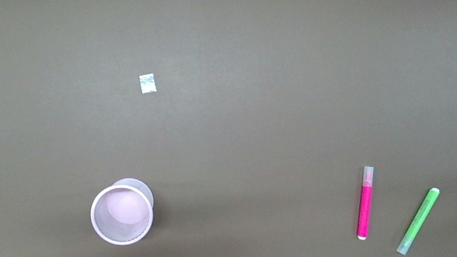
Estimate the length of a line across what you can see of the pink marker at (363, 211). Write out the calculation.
True size ≈ 13.0 cm
Opposite edges: (361, 239), (368, 167)
Size in pixels = sqrt((368 - 361)^2 + (239 - 167)^2) = 72 px
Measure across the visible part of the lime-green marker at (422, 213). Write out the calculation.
True size ≈ 13.1 cm
Opposite edges: (400, 253), (436, 188)
Size in pixels = sqrt((436 - 400)^2 + (253 - 188)^2) = 74 px
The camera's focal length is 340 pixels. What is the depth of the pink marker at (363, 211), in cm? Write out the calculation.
Depth = focal length * true size / size in pixels = 340 * 13.0 / 72 = 61.4 cm
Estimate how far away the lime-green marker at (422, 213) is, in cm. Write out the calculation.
Depth = focal length * true size / size in pixels = 340 * 13.1 / 74 = 60.2 cm
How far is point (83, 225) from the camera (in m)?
0.60
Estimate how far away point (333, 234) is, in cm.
61.8
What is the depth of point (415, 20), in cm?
57.1
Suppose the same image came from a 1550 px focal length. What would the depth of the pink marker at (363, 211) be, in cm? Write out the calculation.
Depth = focal length * true size / size in pixels = 1550 * 13.0 / 72 = 279.9 cm
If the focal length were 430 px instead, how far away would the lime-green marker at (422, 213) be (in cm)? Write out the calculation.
Depth = focal length * true size / size in pixels = 430 * 13.1 / 74 = 76.1 cm
